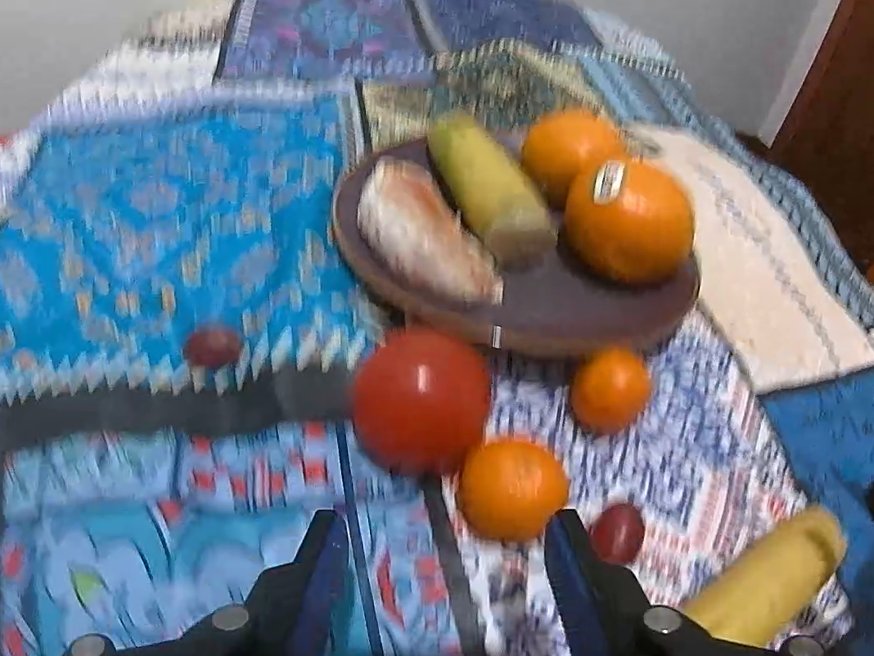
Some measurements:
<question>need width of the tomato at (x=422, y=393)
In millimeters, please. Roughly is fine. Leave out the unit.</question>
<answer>45</answer>
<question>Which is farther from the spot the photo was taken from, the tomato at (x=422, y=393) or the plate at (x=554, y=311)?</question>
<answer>plate</answer>
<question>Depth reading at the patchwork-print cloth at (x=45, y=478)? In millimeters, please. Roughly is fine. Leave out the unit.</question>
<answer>147</answer>
